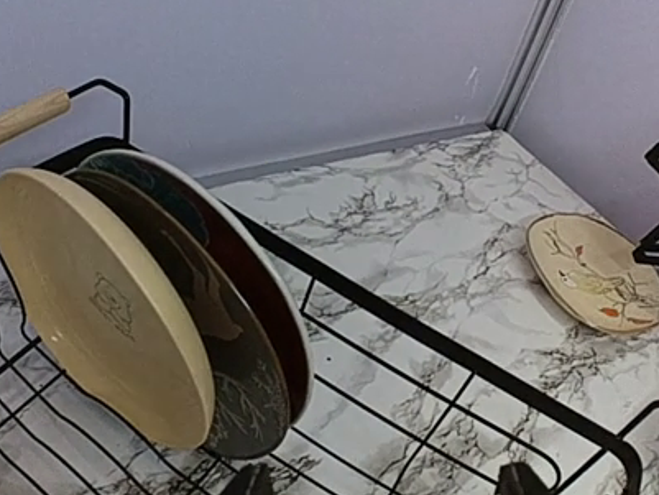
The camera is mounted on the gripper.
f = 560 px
Point 383,78 is how far from the camera in inches? Return JSON.
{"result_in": 26.7}

Give the 3D distance separating point 413,433 and point 268,170. Answer in inches. Return JSON.
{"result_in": 13.7}

What's the distance from my viewpoint to point 413,433 in inches? Return JSON.
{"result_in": 17.4}

depth of point 268,170
Answer in inches. Return JSON.
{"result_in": 25.5}

Quick one: depth of point 53,137 in inches? Return JSON.
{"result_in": 18.9}

